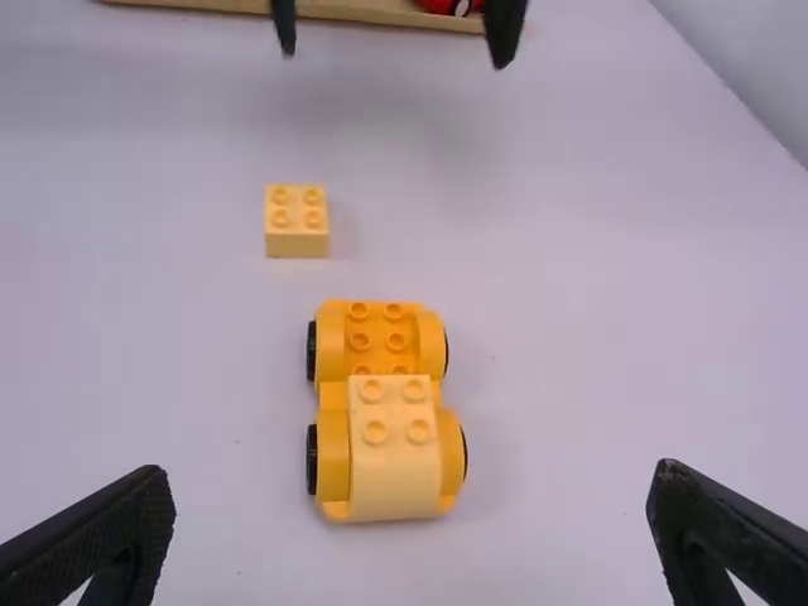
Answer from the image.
Relative to my gripper, is the studded yellow block @ (x=296, y=208) on the left or the right?
left
Where is the pale yellow block @ (x=392, y=407) left-right relative to the gripper fingers, and how far? In mm, please.
6 left
tcp to the pale yellow block @ (x=392, y=407) along the approach axis, how far
In mm, please.
77
Tell me whether the jaws would still fall short of the studded yellow block @ (x=296, y=208) once pushed 400 millimeters along their axis. Reply YES or NO.
NO
wrist view, how much up or down to line the jaws with the studded yellow block @ (x=296, y=208)? In mm, please.
7 up
